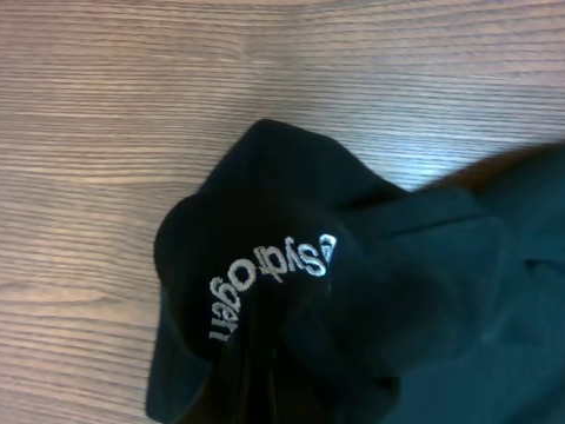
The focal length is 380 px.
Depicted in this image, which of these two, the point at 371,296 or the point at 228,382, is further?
the point at 371,296

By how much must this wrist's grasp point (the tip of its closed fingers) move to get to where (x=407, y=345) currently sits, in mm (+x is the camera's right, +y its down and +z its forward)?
(82, 47, 140)

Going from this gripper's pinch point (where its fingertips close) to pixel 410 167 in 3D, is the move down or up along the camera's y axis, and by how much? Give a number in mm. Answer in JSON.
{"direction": "up", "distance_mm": 62}

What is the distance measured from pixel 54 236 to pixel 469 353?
28.9 centimetres

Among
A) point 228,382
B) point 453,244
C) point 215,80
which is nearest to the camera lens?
point 228,382

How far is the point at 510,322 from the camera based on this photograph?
9.27 inches

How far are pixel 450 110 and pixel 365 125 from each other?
52 mm

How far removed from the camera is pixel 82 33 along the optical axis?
26.2 centimetres

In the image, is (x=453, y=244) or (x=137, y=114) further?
(x=137, y=114)

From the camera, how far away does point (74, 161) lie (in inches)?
10.45

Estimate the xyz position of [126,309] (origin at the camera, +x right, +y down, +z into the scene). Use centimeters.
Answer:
(-11.1, 6.9, 26.4)

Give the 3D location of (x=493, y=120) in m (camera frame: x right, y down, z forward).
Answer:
(0.128, -0.056, 0.239)

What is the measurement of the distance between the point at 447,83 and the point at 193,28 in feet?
0.553

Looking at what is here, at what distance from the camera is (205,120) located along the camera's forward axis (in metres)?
0.256

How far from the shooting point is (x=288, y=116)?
0.822 feet

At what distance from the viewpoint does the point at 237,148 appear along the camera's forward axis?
243 millimetres

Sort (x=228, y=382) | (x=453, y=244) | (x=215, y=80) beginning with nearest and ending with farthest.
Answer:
(x=228, y=382), (x=453, y=244), (x=215, y=80)

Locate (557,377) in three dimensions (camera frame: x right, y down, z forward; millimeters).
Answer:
(164, 99, 237)

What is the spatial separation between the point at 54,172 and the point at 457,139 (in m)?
0.274

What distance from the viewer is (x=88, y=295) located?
0.875 ft

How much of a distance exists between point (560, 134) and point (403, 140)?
91mm

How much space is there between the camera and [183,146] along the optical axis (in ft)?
0.846

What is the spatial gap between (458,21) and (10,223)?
1.103 ft

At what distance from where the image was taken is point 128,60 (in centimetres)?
26.0

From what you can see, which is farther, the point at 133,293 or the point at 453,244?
the point at 133,293

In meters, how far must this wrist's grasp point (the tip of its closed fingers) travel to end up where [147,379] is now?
0.208

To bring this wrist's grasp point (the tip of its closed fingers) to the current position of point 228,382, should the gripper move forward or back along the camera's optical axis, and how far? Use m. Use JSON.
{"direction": "back", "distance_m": 0.029}
